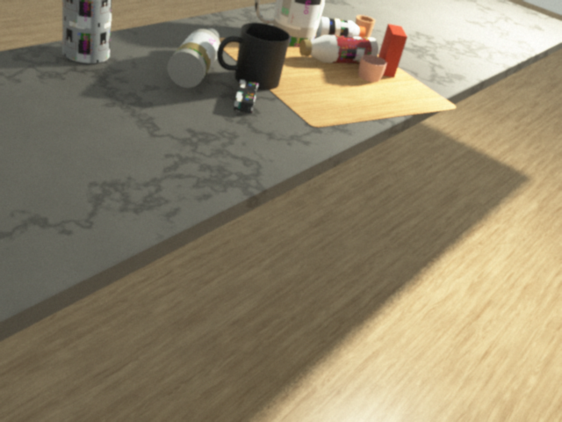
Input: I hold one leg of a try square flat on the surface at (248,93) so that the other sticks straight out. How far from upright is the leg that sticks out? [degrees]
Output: 0°
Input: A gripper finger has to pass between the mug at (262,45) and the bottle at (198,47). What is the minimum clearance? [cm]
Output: 0.7 centimetres
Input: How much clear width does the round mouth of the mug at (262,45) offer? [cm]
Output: 7.9 centimetres
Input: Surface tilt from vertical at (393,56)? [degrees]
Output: 0°
